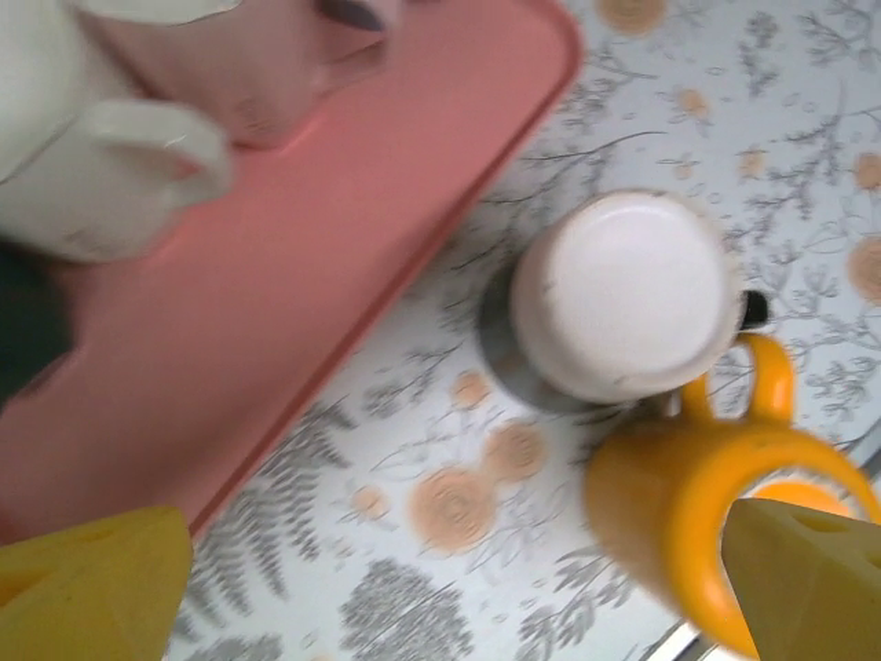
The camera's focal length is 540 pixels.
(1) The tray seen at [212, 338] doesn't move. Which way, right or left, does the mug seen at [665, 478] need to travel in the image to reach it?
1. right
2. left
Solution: 2
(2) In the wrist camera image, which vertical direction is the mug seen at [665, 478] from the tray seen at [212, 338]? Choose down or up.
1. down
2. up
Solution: 1
